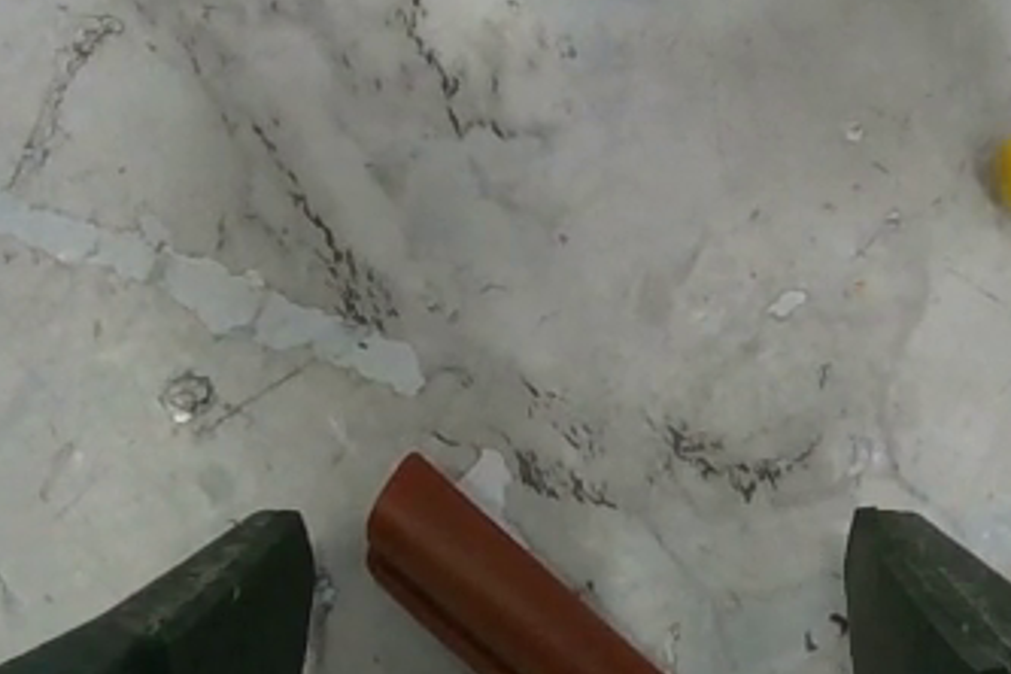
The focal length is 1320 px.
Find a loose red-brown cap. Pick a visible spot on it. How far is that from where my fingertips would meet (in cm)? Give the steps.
Where the fingertips would meet: at (580, 536), depth: about 14.9 cm
Loose red-brown cap: at (520, 642), depth: about 15.1 cm
Forward = object depth - fingertip depth = 15.1 - 14.9 = 0.2 cm
Right of the fingertips: about -0.7 cm
Down from the fingertips: about 1.2 cm
Straight-line distance = sqrt(forward^2 + right^2 + down^2) = sqrt(0.2^2 + (-0.7)^2 + 1.2^2) = 1.4 cm
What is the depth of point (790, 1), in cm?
17.0
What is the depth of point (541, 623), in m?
0.151
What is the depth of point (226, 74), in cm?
16.8
